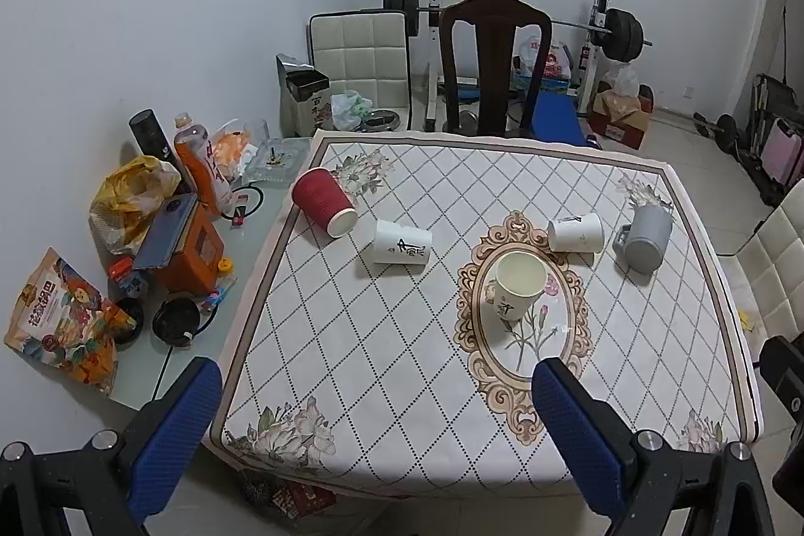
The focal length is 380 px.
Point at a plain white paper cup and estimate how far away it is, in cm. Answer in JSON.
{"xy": [397, 244], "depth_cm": 57.3}
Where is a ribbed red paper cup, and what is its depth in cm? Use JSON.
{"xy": [318, 194], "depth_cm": 64.0}
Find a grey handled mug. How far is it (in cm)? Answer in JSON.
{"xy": [642, 241], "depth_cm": 51.5}
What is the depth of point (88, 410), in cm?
49.8
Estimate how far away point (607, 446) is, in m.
0.066
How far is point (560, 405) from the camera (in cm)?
8.9
